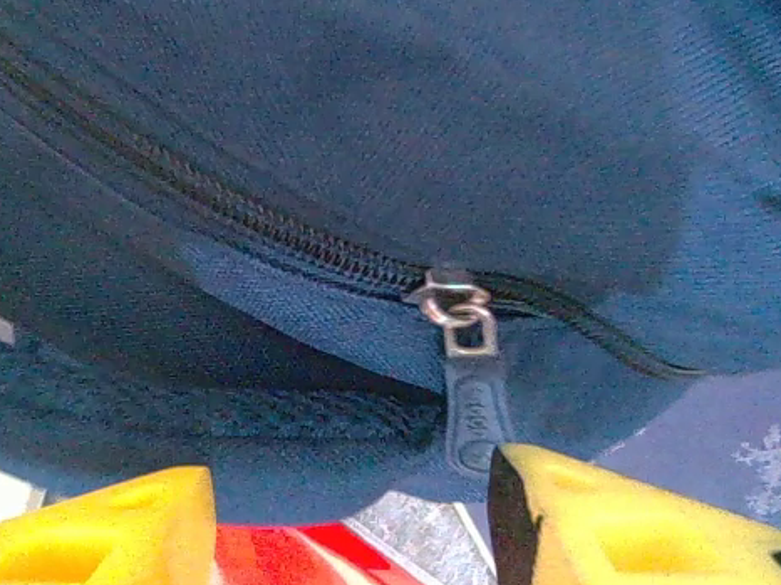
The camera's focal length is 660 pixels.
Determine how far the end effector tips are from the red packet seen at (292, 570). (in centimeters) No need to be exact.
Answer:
16cm from the fingertips.
